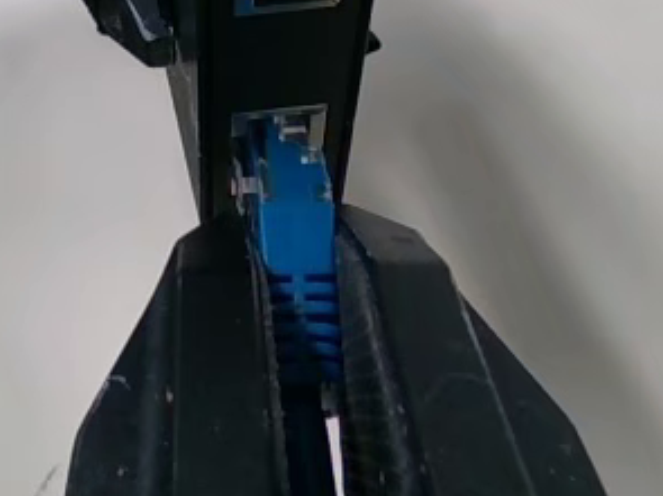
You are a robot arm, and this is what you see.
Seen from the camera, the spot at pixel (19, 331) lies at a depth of 9.6 in.
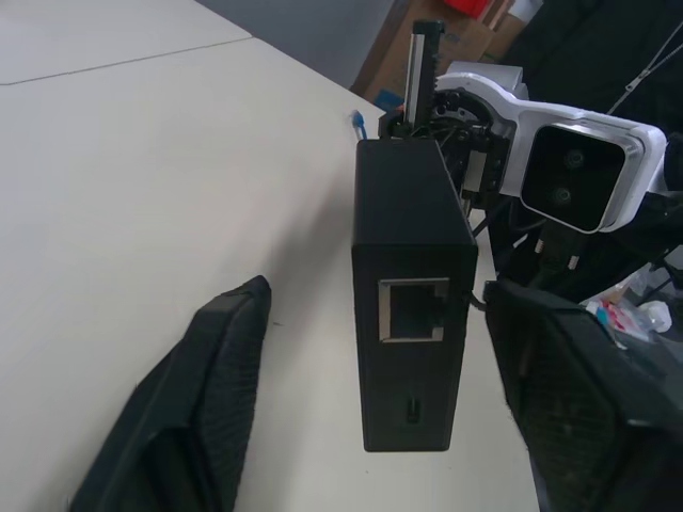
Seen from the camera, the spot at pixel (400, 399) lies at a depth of 3.9 in.
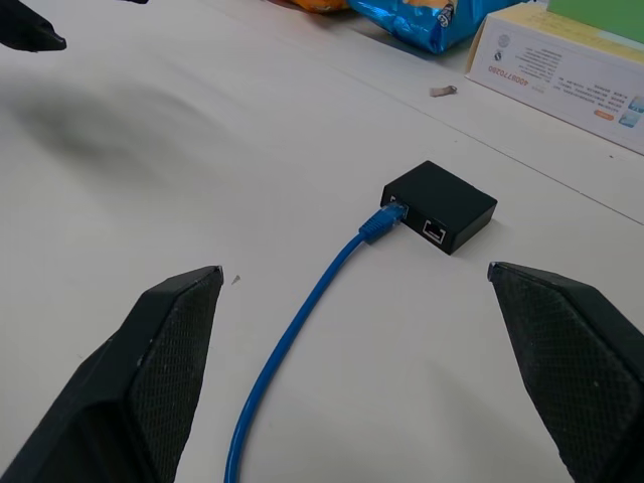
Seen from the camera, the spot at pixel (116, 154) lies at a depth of 11.3 in.
